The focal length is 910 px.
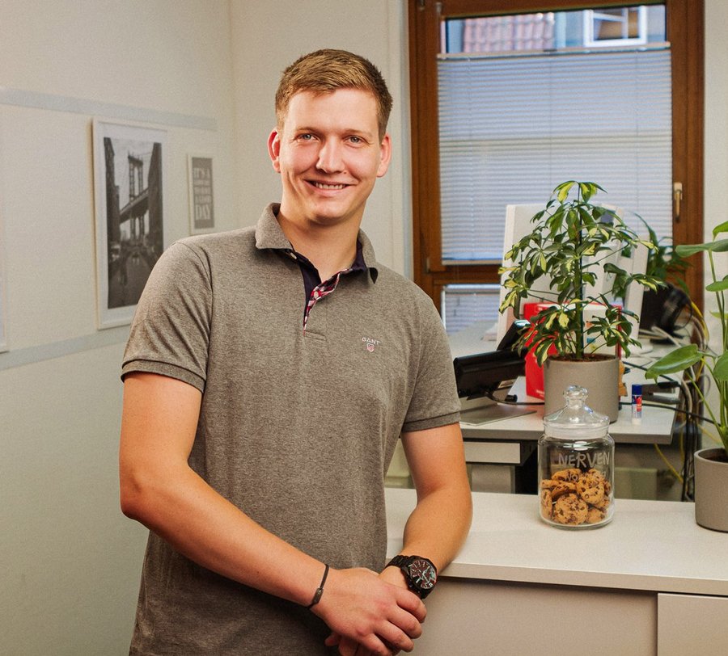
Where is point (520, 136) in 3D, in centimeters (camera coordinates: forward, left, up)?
(469, -81, 98)

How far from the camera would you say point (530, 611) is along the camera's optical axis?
58.1 inches

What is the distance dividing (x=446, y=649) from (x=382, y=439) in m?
0.39

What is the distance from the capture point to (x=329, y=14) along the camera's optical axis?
4602 millimetres

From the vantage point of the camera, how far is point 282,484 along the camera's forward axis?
1.33 m

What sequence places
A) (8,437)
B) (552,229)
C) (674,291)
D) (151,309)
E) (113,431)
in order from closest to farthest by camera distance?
1. (151,309)
2. (552,229)
3. (8,437)
4. (113,431)
5. (674,291)

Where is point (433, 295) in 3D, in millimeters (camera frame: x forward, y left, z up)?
(4852, -372, 174)

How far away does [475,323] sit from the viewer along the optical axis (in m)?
4.84

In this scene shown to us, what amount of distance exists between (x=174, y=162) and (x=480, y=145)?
5.57ft

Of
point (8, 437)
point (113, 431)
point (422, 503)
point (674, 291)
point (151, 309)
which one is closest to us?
point (151, 309)

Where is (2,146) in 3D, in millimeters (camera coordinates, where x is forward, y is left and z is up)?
(2670, 1058, 532)

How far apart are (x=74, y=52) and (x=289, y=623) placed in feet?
7.87

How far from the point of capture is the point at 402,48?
4.64 metres

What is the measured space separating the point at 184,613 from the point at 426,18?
3.97m

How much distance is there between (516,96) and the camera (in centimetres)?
468

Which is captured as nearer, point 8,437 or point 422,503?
point 422,503

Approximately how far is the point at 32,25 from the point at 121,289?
93 centimetres

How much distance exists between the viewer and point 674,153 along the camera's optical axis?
178 inches

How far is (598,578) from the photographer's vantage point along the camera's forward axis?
1.41m

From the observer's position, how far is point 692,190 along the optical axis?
450 centimetres

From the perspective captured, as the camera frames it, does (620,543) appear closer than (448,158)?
Yes

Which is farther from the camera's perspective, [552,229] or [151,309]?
[552,229]

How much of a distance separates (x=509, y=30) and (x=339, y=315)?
143 inches
